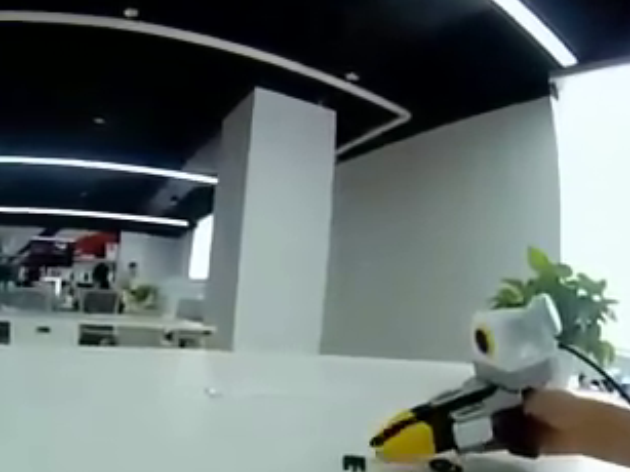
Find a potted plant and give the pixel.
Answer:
(559, 302)

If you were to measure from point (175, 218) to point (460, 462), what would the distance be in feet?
17.644

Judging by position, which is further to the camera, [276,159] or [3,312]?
[276,159]

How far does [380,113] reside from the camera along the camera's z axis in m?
3.653

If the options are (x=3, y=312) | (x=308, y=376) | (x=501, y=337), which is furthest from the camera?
(x=3, y=312)

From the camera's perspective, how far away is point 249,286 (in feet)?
9.723

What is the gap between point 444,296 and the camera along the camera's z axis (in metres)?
3.110

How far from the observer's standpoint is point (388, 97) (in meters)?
3.349

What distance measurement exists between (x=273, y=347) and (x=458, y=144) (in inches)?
83.40

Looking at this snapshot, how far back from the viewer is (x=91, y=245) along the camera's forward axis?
454.1cm

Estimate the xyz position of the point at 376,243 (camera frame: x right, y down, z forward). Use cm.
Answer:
(55.0, 5.0, 389.8)

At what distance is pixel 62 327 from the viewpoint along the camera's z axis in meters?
2.000

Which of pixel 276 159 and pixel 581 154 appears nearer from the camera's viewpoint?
pixel 581 154

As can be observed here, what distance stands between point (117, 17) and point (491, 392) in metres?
3.017

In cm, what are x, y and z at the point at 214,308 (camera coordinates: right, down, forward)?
(-74.6, 53.5, 313.6)

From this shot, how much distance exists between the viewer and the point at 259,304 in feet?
9.756

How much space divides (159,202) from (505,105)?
162.66 inches

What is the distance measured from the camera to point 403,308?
343.7 centimetres
